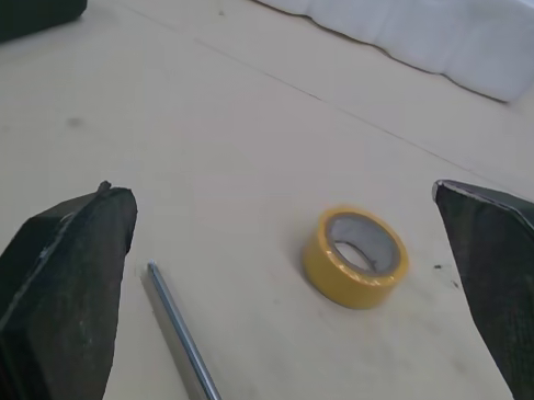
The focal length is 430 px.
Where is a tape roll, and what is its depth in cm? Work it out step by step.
Position in the image: (358, 287)
Edge pixels: (312, 236), (398, 281)
Span in the image = √((398 - 312)² + (281 - 236)²) = 97 px
Physical span ≈ 4.0 cm
Depth = focal length × physical span / span in the image = 430 × 4.0 / 97 = 17.7 cm
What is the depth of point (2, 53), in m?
0.26
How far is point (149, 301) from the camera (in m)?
0.16
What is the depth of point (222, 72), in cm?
31.1
